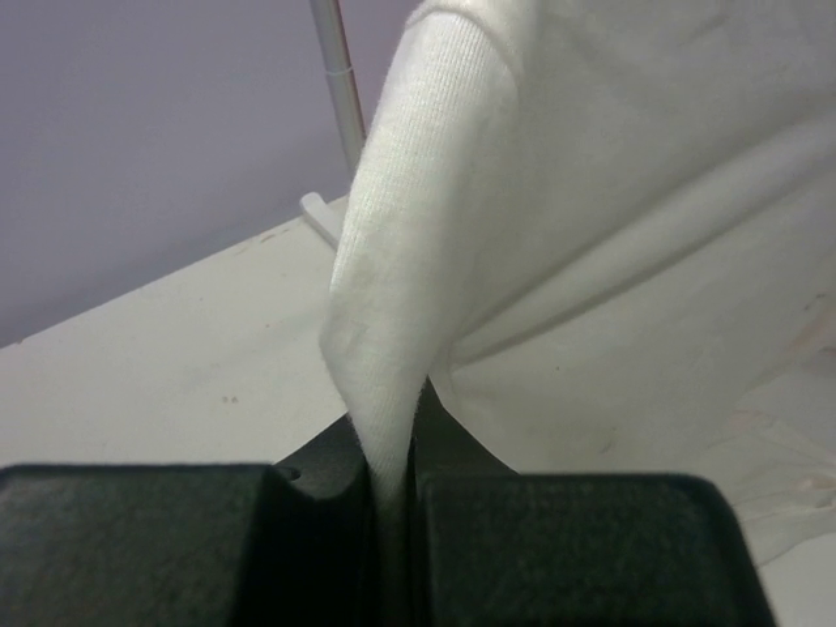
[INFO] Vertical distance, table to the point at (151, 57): 24 cm
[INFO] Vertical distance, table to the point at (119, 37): 26 cm
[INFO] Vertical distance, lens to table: 44 cm
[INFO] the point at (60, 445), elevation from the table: 0 cm
